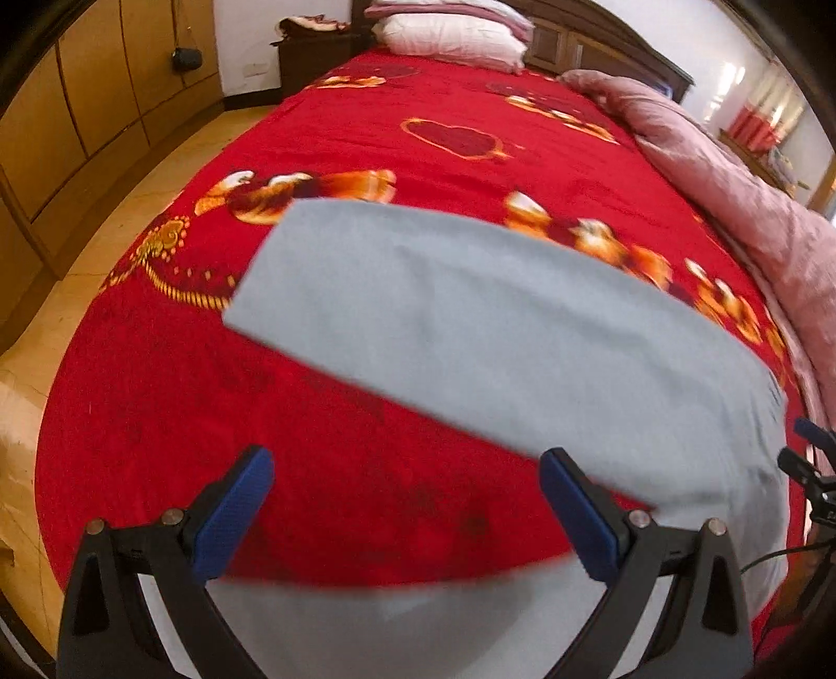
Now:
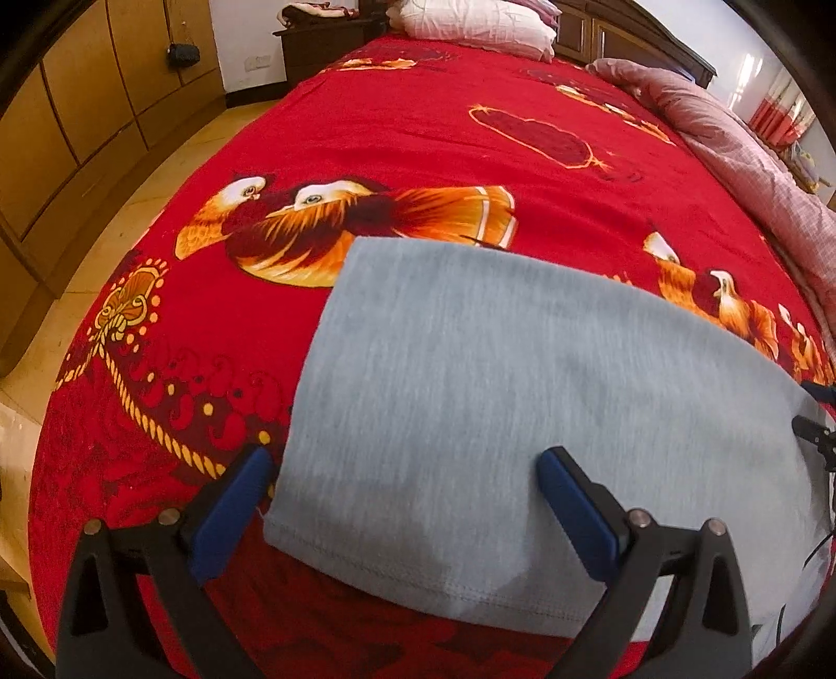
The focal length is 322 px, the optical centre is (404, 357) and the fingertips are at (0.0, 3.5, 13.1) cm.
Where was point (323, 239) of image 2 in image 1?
[281, 202]
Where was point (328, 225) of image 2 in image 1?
[285, 194]
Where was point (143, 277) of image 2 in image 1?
[173, 226]
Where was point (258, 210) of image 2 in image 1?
[248, 189]
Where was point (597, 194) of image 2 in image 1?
[477, 173]
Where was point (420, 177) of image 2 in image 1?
[344, 169]
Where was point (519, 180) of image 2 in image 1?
[409, 167]
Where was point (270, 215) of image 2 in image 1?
[255, 191]
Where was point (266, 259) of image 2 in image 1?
[250, 212]
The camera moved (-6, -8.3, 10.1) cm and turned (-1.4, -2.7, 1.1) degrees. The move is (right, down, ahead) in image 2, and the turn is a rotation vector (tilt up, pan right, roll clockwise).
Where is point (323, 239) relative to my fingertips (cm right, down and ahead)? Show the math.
Same point in image 1: (281, 202)
Lens distortion: too large to triangulate
Depth ≈ 14.3 cm
Right of the camera ≈ -3.9 cm
Down from the camera ≈ -5.6 cm
From the fingertips = (right, down, depth) − fingertips = (-3.9, -5.6, 14.3) − (0.0, 3.5, 13.1) = (-3.9, -9.1, 1.2) cm
Between the fingers? no
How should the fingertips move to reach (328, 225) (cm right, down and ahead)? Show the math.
Same point in image 1: (285, 194)
Lens distortion: too large to triangulate
Depth ≈ 14.4 cm
Right of the camera ≈ -3.7 cm
Down from the camera ≈ -6.4 cm
From the fingertips = (right, down, depth) − fingertips = (-3.7, -6.4, 14.4) − (0.0, 3.5, 13.1) = (-3.7, -9.9, 1.3) cm
Between the fingers? no
